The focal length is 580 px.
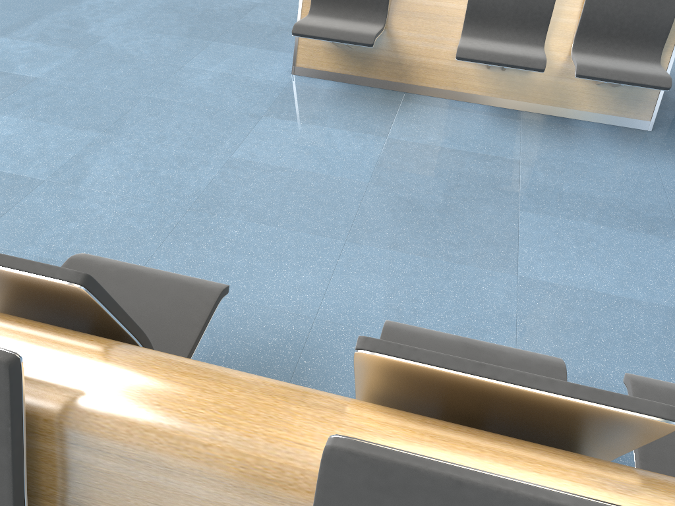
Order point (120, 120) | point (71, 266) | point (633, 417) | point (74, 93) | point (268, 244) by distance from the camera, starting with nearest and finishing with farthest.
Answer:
point (633, 417) → point (71, 266) → point (268, 244) → point (120, 120) → point (74, 93)

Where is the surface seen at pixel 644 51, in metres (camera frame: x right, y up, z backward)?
(1.77, 1.16, -3.38)

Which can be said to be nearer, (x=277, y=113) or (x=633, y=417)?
(x=633, y=417)

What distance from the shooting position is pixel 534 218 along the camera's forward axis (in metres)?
2.76

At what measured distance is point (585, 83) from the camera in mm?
3534

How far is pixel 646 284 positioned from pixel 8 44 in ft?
13.8

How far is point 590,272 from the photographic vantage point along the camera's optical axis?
2.48 m

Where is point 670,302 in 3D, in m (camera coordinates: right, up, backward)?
(1.34, -0.20, -2.36)

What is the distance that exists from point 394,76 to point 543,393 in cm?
318

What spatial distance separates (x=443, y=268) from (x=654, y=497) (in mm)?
1614

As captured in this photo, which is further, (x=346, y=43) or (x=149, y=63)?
(x=149, y=63)

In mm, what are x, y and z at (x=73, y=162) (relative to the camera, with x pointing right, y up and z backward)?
(-1318, 452, -2918)

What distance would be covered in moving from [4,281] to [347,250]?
1.58 metres

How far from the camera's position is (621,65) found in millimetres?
3250

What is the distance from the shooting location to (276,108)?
11.5 ft

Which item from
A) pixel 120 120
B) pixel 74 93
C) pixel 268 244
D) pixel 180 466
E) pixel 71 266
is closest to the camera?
pixel 180 466

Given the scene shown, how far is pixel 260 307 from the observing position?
87.1 inches

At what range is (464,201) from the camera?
2.84 meters

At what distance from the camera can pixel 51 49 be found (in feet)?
13.1

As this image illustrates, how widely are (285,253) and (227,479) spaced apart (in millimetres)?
1594

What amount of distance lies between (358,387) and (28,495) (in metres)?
0.61

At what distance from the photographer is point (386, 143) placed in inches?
128

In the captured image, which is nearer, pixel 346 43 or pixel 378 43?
pixel 346 43
